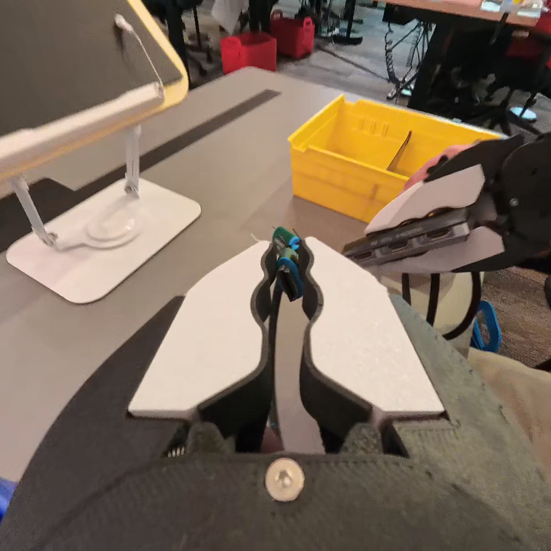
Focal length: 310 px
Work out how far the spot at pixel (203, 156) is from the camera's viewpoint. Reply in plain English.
Estimated at 23.4 inches.
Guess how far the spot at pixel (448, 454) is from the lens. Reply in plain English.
I'd say 2.2 inches.
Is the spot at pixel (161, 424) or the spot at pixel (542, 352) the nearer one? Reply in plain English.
The spot at pixel (161, 424), it seems.
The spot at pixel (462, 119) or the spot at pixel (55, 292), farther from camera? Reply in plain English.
The more distant is the spot at pixel (462, 119).
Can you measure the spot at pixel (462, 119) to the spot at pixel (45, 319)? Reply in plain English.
They're about 112.8 inches apart.
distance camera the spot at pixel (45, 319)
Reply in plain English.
I'd say 14.3 inches.
